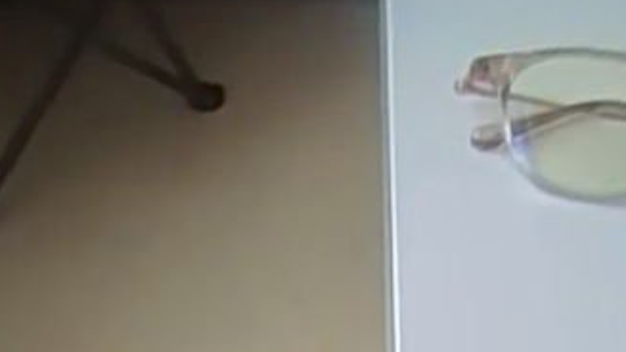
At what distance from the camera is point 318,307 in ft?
4.010

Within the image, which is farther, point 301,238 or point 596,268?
point 301,238

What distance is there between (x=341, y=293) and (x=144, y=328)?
0.590 feet

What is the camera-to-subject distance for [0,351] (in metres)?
1.249

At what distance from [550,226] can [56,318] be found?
3.264 feet

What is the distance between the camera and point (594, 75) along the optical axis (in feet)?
1.199

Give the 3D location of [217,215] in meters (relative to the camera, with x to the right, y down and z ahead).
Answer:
(-0.096, 0.040, 1.359)

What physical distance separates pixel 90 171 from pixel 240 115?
0.562ft

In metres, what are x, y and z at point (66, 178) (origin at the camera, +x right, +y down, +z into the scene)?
(-0.258, 0.004, 1.429)

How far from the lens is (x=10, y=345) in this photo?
1253 millimetres

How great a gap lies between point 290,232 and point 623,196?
0.924 meters

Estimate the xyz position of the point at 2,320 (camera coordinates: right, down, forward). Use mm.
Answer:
(-292, 137, 1284)

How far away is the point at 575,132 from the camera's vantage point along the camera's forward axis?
36.6cm

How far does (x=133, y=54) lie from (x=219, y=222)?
209 millimetres

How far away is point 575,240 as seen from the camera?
338mm

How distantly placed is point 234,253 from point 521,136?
91.6 cm

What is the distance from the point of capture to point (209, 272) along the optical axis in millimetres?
1259

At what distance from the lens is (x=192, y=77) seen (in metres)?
1.444

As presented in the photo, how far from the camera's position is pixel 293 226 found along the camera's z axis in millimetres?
1275
